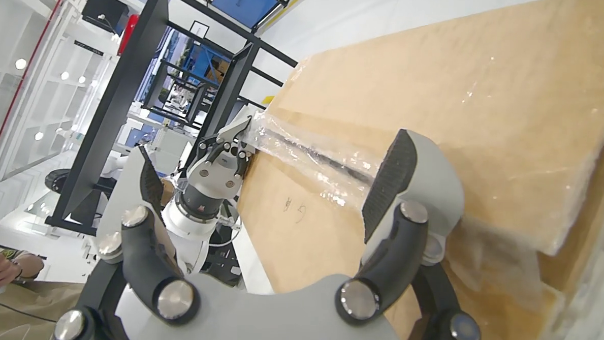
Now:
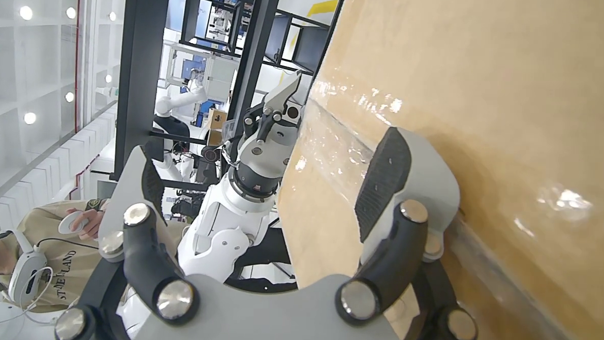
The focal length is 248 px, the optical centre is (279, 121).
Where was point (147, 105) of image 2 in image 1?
[101, 159]
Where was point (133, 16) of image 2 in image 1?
[119, 77]
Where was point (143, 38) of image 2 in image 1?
[119, 97]
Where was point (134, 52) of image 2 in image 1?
[108, 107]
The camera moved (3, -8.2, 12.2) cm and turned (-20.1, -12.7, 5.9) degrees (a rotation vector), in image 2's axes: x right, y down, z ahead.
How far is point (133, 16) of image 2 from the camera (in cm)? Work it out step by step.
Same point in image 1: (119, 77)
Lens distortion: small
Corrected for the turn = (119, 77) rotated by (20.1, 12.7, -5.9) degrees = (167, 3)
Shift in x = 167 − 133 = 34 px
Pixels from centre = 167 − 279 = -112 px
Depth = (focal length × move right − pixels from centre × move ahead) ÷ shift = (248 × 3 − (-112) × 12.2) ÷ 34 = (744 − (-1366.4)) ÷ 34 = 2110.4 ÷ 34 = 62.1 cm
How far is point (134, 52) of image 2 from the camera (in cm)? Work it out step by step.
Same point in image 1: (108, 107)
Lens distortion: small
Corrected for the turn = (108, 107) rotated by (20.1, 12.7, -5.9) degrees = (166, 36)
Shift in x = 166 − 134 = 32 px
Pixels from centre = 166 − 279 = -113 px
Depth = (focal length × move right − pixels from centre × move ahead) ÷ shift = (248 × 3 − (-113) × 12.2) ÷ 32 = (744 − (-1378.6)) ÷ 32 = 2122.6 ÷ 32 = 66.3 cm
